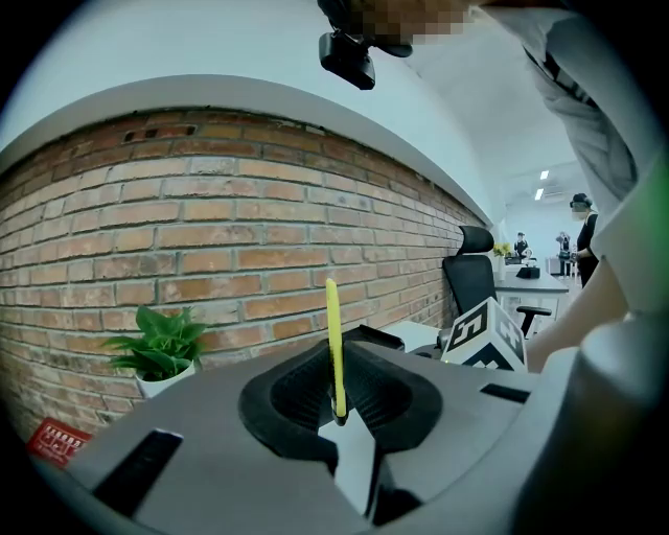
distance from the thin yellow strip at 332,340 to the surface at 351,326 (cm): 41.7
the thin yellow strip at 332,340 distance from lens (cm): 10.2
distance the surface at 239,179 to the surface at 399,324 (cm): 73.3
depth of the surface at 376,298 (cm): 55.1
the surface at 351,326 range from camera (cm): 49.0
